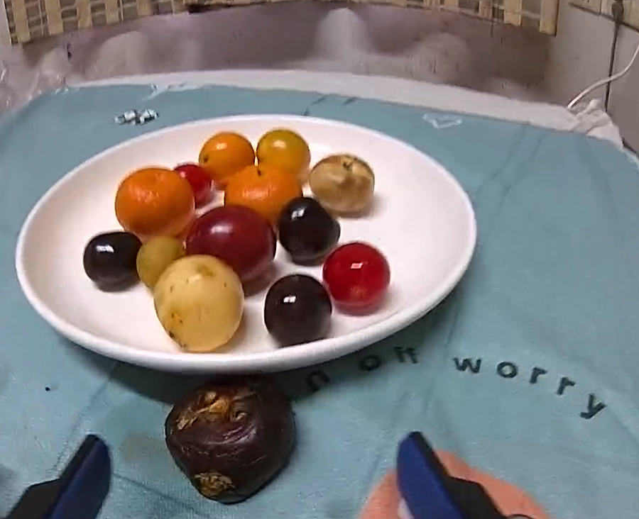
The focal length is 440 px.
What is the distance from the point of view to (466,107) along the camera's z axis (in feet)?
1.595

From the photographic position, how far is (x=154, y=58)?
1.066 metres

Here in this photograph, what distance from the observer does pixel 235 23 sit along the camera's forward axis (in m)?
0.986

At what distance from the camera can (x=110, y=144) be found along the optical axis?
0.382 metres

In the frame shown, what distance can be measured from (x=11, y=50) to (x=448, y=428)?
5.238ft

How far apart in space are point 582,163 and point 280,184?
0.973 feet

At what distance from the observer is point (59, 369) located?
0.170m

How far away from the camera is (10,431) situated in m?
0.140

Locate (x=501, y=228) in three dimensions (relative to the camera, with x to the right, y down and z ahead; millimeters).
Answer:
(118, -23, 266)

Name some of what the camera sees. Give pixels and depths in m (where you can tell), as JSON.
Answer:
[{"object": "dark brown wrinkled fruit", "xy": [231, 437], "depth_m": 0.128}, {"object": "white plate", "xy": [432, 281]}, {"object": "teal tablecloth", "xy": [581, 359], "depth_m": 0.175}]

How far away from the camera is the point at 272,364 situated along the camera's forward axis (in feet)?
0.462

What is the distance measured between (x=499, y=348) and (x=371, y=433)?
7.7cm

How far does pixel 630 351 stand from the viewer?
17.5 centimetres

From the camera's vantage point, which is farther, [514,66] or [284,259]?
[514,66]

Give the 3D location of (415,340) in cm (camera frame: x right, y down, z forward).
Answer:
(4.4, 3.6, 19.3)

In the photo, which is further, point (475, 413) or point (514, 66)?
point (514, 66)

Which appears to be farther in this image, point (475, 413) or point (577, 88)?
point (577, 88)

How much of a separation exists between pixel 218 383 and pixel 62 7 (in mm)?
1241
